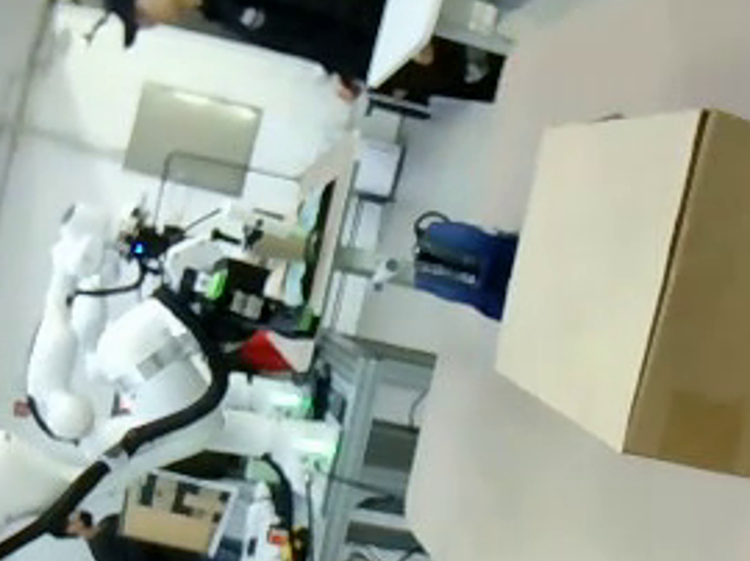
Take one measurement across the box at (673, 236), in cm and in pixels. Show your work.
Physical size ≈ 18.0 cm
Edge pixels: (623, 451), (703, 113)
Size in the image = √((703 - 623)² + (451 - 113)²) = 347 px
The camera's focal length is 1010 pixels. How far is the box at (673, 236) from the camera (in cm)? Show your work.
Depth = focal length · physical size / size in the image = 1010 · 18.0 / 347 = 52.4 cm
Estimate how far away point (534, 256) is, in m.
0.697
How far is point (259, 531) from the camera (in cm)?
312.5
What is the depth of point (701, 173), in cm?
49.8
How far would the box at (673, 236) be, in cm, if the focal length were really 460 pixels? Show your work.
Depth = focal length · physical size / size in the image = 460 · 18.0 / 347 = 23.9 cm
